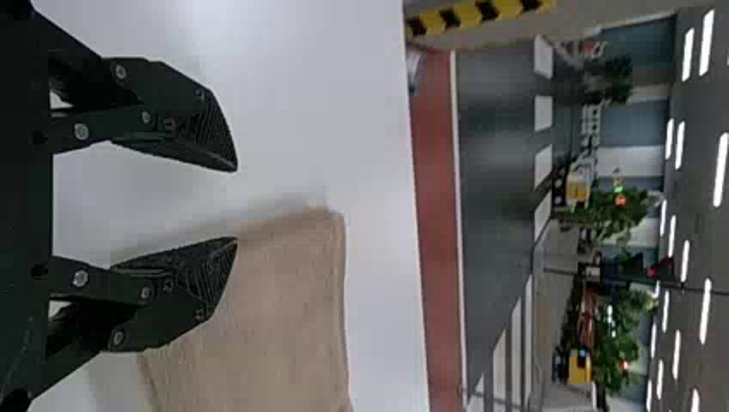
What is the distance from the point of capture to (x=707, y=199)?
23.709 ft

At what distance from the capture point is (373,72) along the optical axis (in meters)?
0.42

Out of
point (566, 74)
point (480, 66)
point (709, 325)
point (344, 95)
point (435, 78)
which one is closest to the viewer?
point (344, 95)

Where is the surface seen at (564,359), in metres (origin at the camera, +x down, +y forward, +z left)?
(3.436, 8.158, -4.422)

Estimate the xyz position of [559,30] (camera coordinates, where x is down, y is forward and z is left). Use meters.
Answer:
(-1.051, 2.217, -1.171)

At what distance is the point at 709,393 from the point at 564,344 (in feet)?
9.70

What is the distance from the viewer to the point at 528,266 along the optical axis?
238.77 inches

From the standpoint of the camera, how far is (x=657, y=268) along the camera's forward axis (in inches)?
213.52

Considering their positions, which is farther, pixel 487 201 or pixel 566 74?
pixel 566 74

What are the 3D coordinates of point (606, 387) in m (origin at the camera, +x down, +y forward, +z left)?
(4.390, 8.836, -5.789)

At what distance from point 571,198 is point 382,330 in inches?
341.96

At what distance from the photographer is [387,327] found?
47.5cm

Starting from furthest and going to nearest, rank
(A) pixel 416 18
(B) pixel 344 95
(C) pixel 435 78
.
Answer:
(C) pixel 435 78 > (A) pixel 416 18 > (B) pixel 344 95

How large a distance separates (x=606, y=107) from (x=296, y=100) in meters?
15.65

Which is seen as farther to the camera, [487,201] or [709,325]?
[709,325]

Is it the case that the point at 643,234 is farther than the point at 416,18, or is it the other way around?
the point at 643,234

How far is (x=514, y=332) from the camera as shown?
524.0 cm

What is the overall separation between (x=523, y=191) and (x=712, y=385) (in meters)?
4.97

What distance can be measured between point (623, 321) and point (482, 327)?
33.054ft

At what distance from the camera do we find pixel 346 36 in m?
0.37

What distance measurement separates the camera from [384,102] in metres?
0.44

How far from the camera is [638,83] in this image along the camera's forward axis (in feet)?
39.95

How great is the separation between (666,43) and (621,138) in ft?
10.23
